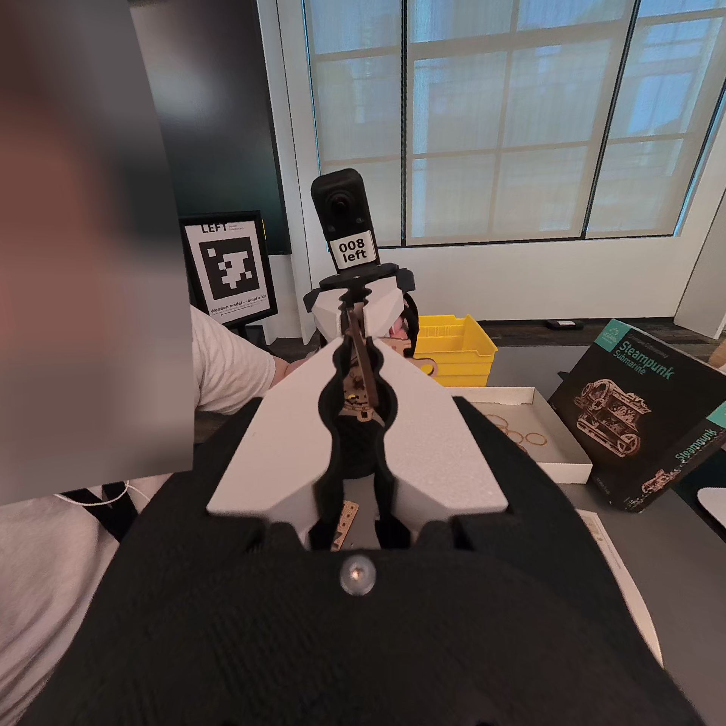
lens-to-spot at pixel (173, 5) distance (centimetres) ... 108.9
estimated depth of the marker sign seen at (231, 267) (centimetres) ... 86.4
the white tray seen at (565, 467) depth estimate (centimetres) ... 38.1
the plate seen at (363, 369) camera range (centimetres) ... 13.1
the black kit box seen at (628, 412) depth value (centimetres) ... 36.4
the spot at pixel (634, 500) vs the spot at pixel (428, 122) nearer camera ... spot at pixel (634, 500)
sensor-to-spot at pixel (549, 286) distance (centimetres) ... 278.3
